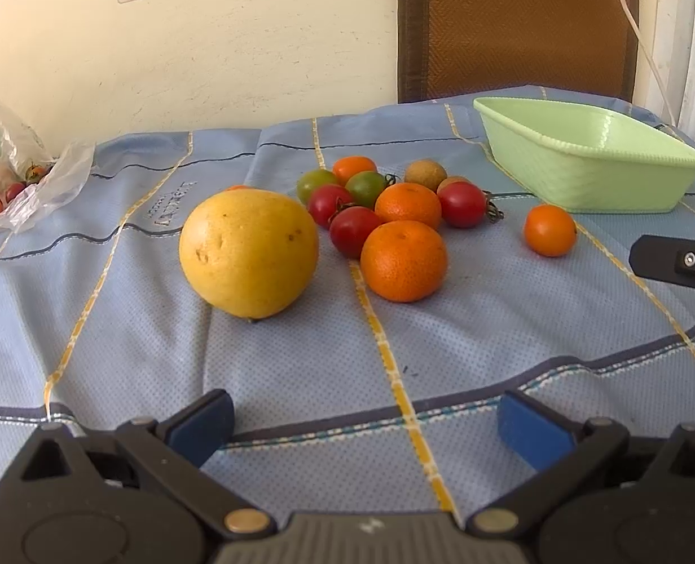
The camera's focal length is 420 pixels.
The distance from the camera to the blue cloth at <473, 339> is 17 cm.
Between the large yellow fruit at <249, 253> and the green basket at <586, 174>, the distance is 21 cm.
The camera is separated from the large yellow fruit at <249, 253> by 16 cm.
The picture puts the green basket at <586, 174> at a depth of 23 cm.
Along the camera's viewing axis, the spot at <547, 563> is 4 cm out.
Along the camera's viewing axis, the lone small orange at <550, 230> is 21 cm out.
